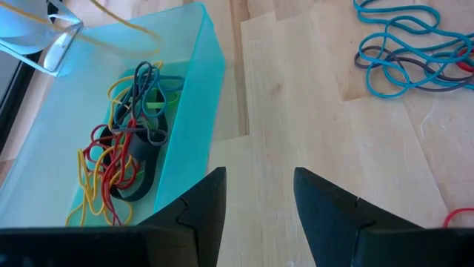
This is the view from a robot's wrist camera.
1. How far is the shallow translucent green plastic bin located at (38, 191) displaced sideways from the gripper fingers?
10.5 in to the left
2. gripper pushed 9.4 in where it points... still short of the shallow translucent green plastic bin?
nope
3. For the hand to aim right at the shallow translucent green plastic bin, up or down according to its camera?
down
